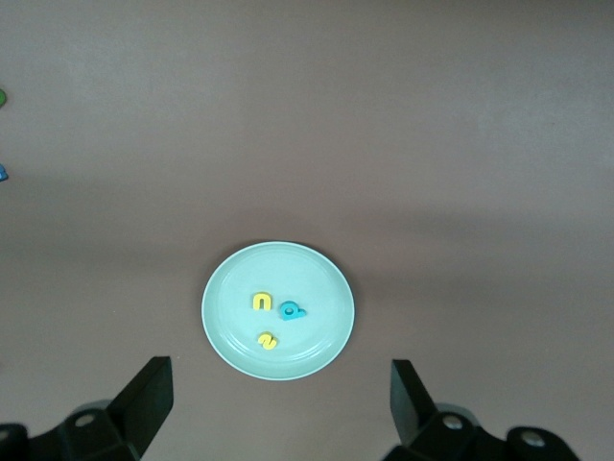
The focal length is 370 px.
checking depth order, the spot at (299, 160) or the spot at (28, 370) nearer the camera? The spot at (299, 160).
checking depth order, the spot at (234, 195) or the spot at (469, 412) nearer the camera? The spot at (234, 195).
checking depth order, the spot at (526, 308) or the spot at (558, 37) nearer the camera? The spot at (558, 37).
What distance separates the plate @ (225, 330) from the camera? ~505 mm.
